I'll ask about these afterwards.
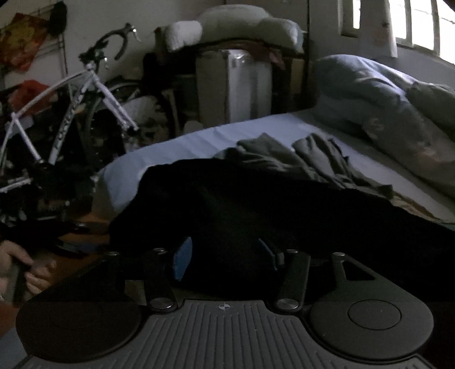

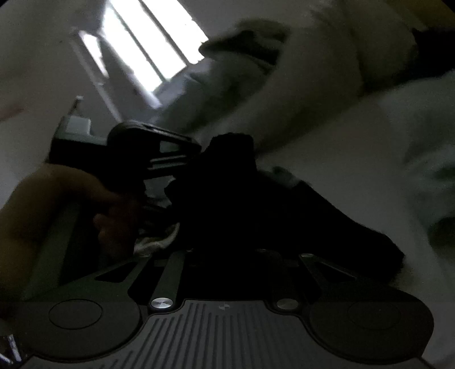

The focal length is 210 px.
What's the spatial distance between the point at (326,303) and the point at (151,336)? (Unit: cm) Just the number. 5.0
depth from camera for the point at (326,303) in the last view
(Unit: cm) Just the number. 5.2
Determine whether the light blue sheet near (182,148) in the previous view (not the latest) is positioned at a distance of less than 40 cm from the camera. no
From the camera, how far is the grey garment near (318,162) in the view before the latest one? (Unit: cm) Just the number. 43.4
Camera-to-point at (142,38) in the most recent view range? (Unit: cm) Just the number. 117.5
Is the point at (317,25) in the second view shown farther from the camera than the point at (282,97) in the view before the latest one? no
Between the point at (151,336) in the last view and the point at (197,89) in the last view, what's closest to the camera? point at (151,336) in the last view
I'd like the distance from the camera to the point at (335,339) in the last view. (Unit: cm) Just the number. 3.8
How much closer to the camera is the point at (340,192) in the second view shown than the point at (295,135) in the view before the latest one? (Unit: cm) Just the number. 39.6
